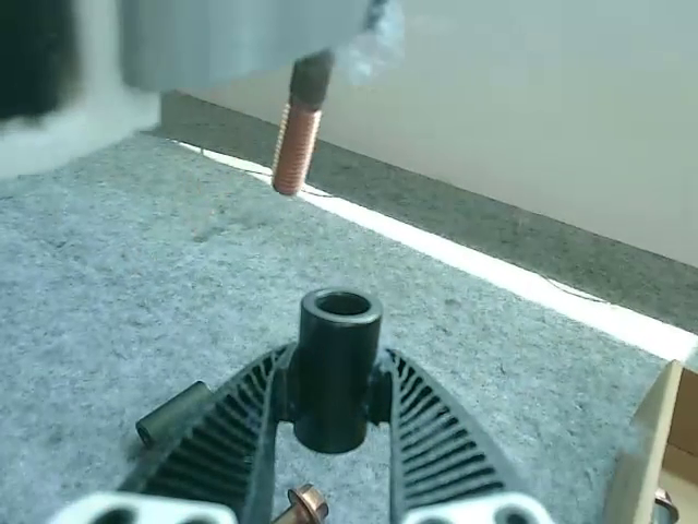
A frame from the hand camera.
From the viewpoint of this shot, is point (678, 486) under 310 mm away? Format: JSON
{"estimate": true}

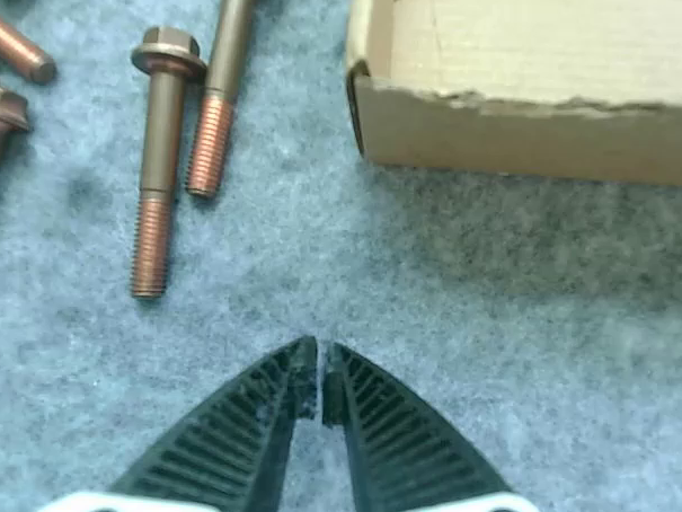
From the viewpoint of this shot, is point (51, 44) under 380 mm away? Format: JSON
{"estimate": true}

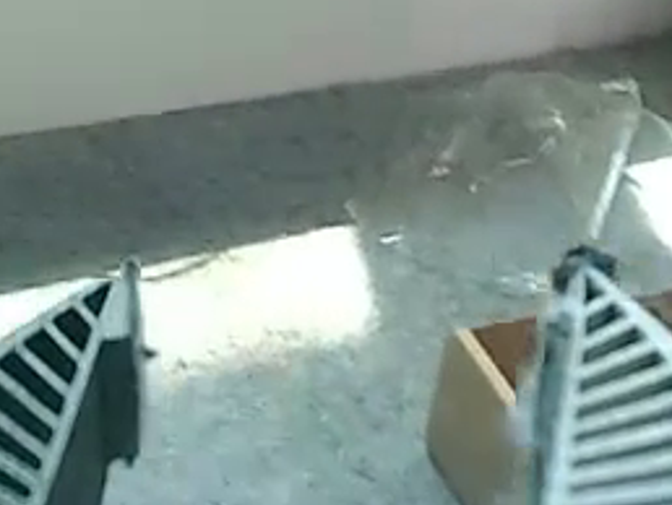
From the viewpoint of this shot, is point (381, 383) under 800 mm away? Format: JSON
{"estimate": true}

